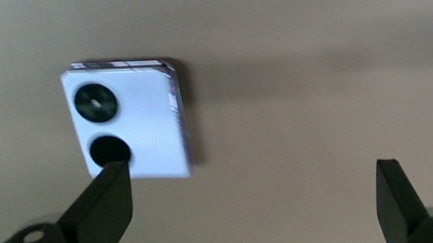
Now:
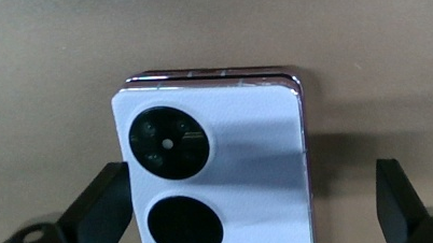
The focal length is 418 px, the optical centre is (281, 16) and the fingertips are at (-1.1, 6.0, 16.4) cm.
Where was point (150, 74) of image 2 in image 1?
[85, 63]
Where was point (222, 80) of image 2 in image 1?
[125, 67]
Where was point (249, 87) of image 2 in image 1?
[138, 71]
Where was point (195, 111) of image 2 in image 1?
[110, 85]
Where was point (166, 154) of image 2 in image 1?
[95, 110]
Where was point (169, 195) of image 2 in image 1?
[98, 133]
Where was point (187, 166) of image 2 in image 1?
[106, 116]
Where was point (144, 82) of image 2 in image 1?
[81, 67]
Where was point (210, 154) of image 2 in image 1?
[118, 109]
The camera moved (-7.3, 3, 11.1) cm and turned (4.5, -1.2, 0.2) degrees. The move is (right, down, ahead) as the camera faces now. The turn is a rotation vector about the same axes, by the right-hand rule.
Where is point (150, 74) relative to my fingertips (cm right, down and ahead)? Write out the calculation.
In image 1: (85, 63)
Lens distortion: small
With the camera's turn undone = (85, 63) rotated by (-4.5, 1.2, -0.2) degrees = (94, 97)
Parallax in x = 94 - 150 = -56 px
Pixels from centre = 94 - 281 = -187 px
Depth = (focal length × move right - pixels from centre × move ahead) / parallax = (418 × (-7.3) - (-187) × 11.1) / (-56) = (-3051.4 - (-2075.7)) / (-56) = -975.7 / (-56) = 17.4 cm
Right of the camera = (x - centre x) × depth / focal length = (150 - 281) × 17.4 / 418 = -5.5 cm
Down from the camera = (y - centre y) × depth / focal length = (74 - 16) × 17.4 / 418 = 2.4 cm
Offset = (right, down, depth) - fingertips = (-5.5, 2.4, 17.4) - (-1.1, 6.0, 16.4) = (-4.4, -3.6, 1.0) cm
Between the fingers? no
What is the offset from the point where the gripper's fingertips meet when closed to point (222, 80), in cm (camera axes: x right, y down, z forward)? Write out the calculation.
In image 1: (125, 67)
Lens distortion: small
With the camera's turn undone = (125, 67) rotated by (-4.5, 1.2, -0.2) degrees = (133, 101)
Parallax in x = 133 - 222 = -89 px
Pixels from centre = 133 - 281 = -148 px
Depth = (focal length × move right - pixels from centre × move ahead) / parallax = (418 × (-7.3) - (-148) × 11.1) / (-89) = (-3051.4 - (-1642.8)) / (-89) = -1408.6 / (-89) = 15.8 cm
Right of the camera = (x - centre x) × depth / focal length = (222 - 281) × 15.8 / 418 = -2.2 cm
Down from the camera = (y - centre y) × depth / focal length = (80 - 16) × 15.8 / 418 = 2.4 cm
Offset = (right, down, depth) - fingertips = (-2.2, 2.4, 15.8) - (-1.1, 6.0, 16.4) = (-1.1, -3.6, -0.6) cm
Between the fingers? no
